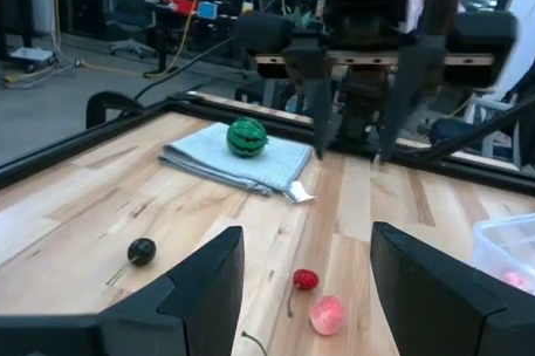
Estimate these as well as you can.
**If the picture were flipped upside down, would the small red cherry located at (x=304, y=279) be above the green striped ball located at (x=246, y=136)?**
yes

**A robot reported the green striped ball located at (x=246, y=136) as the more distant object compared with the small red cherry located at (x=304, y=279). Was that report accurate?**
yes

